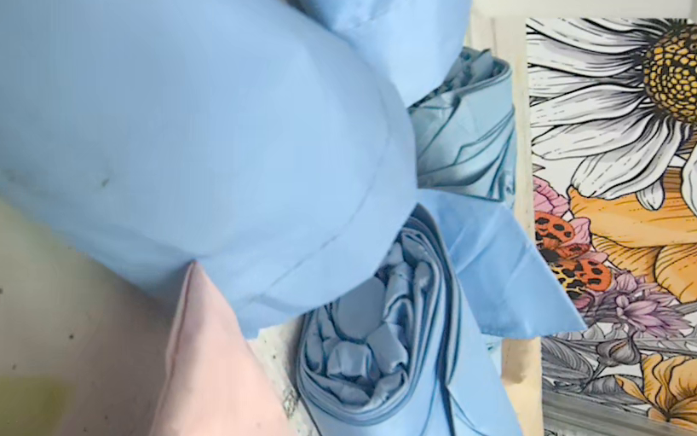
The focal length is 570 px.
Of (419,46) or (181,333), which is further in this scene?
(419,46)

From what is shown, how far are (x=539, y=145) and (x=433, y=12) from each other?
585 mm

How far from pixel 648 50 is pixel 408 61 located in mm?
519

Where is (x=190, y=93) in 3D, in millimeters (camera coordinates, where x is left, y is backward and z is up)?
(23, -79, 17)

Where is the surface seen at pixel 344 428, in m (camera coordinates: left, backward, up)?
(0.004, -0.192, -0.061)

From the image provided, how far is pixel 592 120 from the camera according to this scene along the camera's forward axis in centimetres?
69.7

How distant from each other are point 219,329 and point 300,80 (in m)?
0.043

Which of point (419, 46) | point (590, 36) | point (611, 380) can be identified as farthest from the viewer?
point (611, 380)

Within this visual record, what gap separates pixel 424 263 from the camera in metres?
0.206

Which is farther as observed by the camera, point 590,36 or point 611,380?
point 611,380

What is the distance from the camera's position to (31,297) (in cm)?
9.4

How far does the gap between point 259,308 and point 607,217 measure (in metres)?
0.715

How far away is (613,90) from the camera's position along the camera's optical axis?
665mm

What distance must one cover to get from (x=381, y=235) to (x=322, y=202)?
3.0cm

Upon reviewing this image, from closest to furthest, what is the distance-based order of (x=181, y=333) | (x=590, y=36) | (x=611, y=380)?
(x=181, y=333), (x=590, y=36), (x=611, y=380)

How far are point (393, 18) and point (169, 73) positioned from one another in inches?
4.12

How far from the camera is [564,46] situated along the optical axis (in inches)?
25.25

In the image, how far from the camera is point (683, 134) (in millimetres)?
682

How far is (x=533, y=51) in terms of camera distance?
652 millimetres

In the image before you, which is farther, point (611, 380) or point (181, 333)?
point (611, 380)

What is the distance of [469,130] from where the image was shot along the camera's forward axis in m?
0.246

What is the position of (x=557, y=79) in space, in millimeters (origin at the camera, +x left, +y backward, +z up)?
(-198, -670, 135)

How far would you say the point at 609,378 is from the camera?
0.994 m
